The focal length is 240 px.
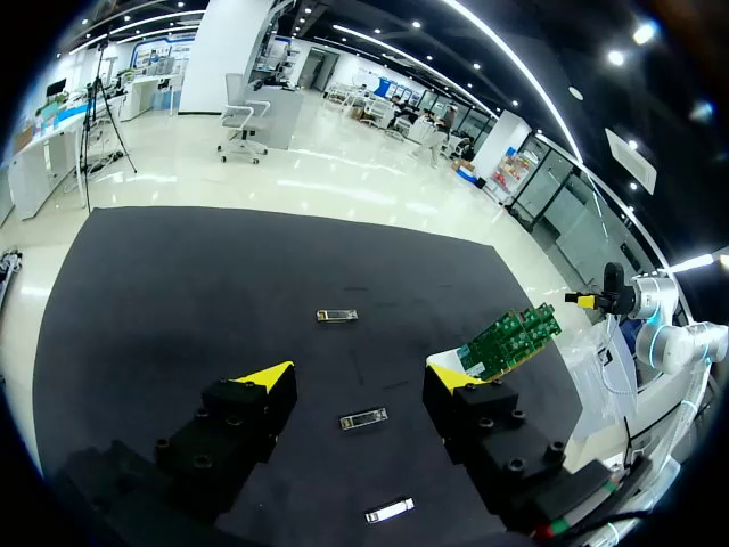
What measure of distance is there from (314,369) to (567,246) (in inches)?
224.86

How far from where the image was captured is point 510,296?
2.037ft

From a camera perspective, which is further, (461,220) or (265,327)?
(461,220)

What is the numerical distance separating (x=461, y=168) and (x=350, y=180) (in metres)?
4.218

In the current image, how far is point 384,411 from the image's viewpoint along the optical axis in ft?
0.854

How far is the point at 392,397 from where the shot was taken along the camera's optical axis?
0.286 m

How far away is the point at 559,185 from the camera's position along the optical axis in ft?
12.832

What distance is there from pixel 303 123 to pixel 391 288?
4.390 m

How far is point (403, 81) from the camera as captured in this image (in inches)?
183.90

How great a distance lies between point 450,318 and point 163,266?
19.61 inches

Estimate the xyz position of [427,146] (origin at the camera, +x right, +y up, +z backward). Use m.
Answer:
(1.342, 2.896, -4.623)

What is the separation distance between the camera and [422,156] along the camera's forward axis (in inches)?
194.21

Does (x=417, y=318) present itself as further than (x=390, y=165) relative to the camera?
No

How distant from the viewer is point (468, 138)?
17.316ft

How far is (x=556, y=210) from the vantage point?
405.6 centimetres

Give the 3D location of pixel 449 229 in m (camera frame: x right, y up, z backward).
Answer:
(0.982, 0.571, -2.710)

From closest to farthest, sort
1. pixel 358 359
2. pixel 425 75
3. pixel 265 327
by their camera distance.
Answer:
pixel 265 327 < pixel 358 359 < pixel 425 75

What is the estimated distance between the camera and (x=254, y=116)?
181.4 cm

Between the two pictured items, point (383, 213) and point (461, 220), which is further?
point (461, 220)

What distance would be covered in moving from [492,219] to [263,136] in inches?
156.23

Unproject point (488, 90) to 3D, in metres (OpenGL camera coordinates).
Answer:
(2.982, 4.601, -3.985)

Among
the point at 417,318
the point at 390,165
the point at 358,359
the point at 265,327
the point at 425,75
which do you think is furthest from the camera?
the point at 425,75

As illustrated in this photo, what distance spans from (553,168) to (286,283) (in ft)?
21.147
